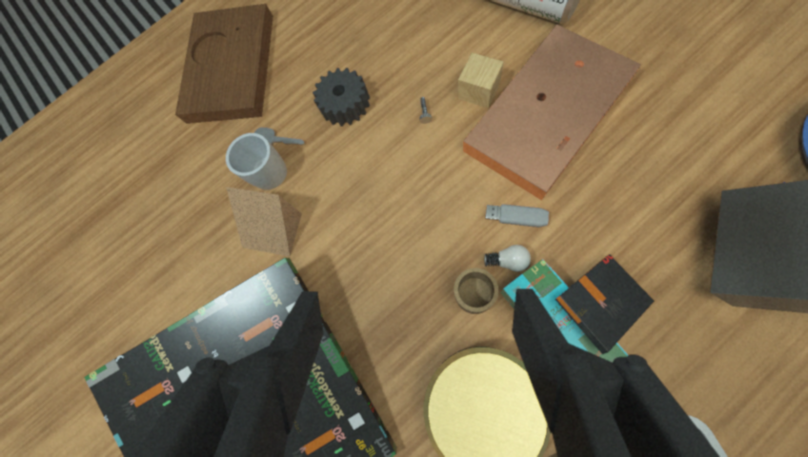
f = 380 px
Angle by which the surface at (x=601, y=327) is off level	29 degrees
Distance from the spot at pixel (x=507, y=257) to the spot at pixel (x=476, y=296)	0.040 meters
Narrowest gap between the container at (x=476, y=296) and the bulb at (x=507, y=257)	0.007 meters
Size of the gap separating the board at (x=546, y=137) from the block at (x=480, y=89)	0.007 meters
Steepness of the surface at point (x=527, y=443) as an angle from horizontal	0 degrees
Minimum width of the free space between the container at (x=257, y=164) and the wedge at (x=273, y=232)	0.015 meters
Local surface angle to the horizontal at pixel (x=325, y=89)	0 degrees
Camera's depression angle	72 degrees
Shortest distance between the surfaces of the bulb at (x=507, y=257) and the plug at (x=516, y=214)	0.020 meters
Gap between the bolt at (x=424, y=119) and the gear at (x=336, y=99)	0.050 meters
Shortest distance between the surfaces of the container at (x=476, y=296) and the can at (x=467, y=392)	0.024 meters
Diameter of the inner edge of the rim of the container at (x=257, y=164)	0.036 meters
